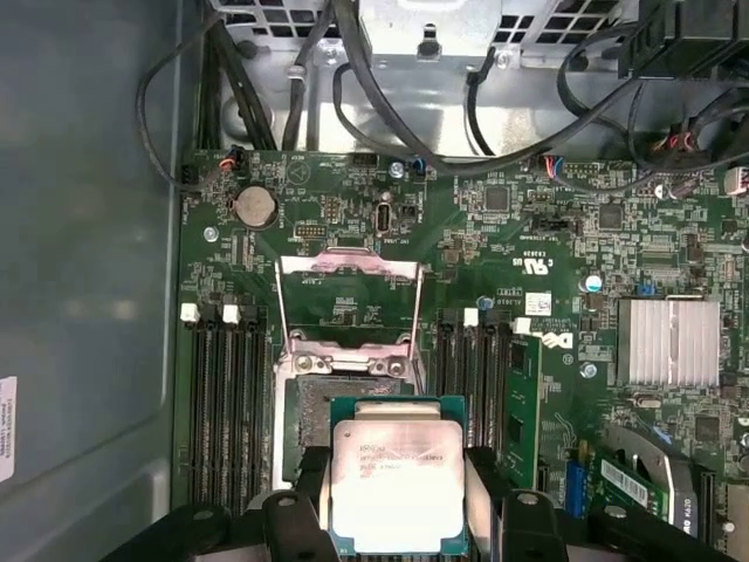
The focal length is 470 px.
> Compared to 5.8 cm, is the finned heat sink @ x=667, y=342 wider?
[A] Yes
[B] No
B
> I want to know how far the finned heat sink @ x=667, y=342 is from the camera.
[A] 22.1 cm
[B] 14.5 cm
A
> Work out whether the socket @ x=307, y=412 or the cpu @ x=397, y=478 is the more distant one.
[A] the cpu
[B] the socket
B
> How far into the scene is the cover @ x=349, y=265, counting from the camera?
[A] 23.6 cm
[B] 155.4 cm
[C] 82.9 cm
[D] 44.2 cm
A
